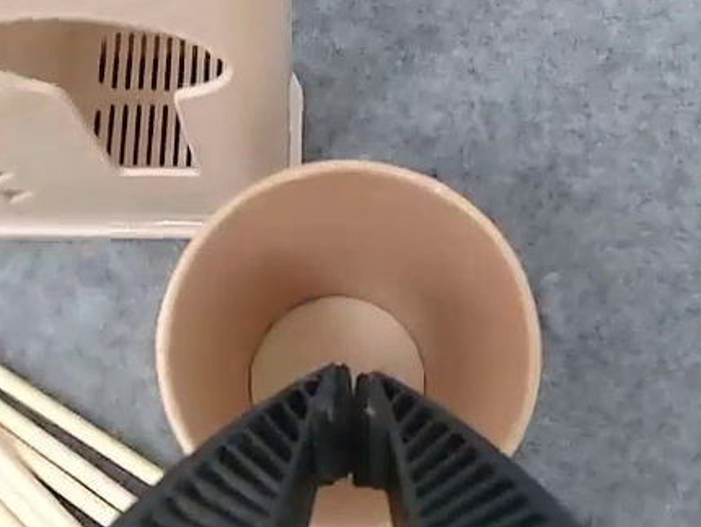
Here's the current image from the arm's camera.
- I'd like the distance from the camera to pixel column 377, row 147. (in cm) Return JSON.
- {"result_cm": 27.6}
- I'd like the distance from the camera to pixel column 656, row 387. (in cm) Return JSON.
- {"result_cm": 25.8}
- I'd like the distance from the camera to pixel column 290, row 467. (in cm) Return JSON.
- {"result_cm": 10.6}
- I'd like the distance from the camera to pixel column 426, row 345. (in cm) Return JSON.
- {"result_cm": 23.6}
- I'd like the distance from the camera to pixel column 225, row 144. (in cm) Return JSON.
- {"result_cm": 19.0}
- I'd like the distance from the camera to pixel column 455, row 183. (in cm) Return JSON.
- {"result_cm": 27.4}
